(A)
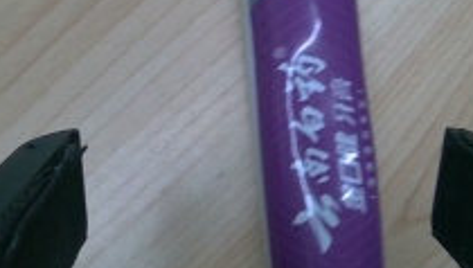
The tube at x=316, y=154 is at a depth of 0.134 metres.
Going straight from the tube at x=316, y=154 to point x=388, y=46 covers 0.051 metres.
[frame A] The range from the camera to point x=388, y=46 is 0.161 metres.
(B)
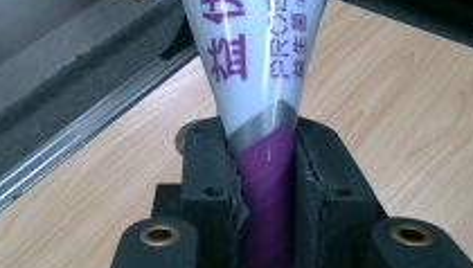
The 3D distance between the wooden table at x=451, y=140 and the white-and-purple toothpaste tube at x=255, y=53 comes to 0.378 metres.
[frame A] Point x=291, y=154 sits 0.136 metres from the camera.
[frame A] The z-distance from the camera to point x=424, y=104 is 0.158 metres.
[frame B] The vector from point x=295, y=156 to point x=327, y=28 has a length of 0.465 metres.
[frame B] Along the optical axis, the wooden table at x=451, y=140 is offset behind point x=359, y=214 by 0.345 metres.
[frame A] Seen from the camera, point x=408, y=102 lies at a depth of 0.158 metres.
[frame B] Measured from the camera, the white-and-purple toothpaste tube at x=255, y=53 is 0.091 metres away.
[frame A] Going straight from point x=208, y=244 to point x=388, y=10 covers 0.096 metres.
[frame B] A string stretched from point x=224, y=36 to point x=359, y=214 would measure 0.040 metres.
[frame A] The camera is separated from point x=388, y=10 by 0.163 metres.
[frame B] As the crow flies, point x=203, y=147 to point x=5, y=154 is 1.337 metres.
